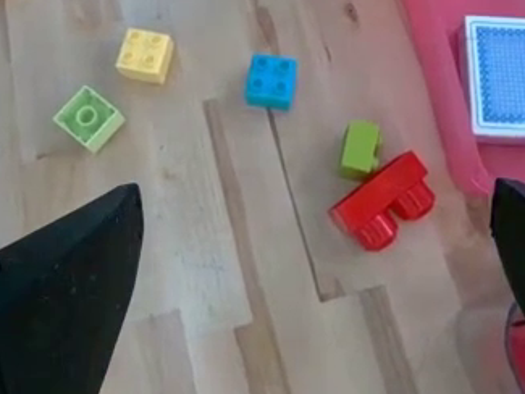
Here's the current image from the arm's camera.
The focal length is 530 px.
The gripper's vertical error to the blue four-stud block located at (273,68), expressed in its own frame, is 3.9 cm down.
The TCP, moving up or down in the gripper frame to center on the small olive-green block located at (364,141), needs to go 7.6 cm down.
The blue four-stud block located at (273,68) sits 36.7 cm from the camera.
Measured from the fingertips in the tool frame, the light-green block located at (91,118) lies 14.1 cm to the left, 7.0 cm down and 24.2 cm forward.
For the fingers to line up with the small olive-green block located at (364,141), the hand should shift 4.3 cm to the right.
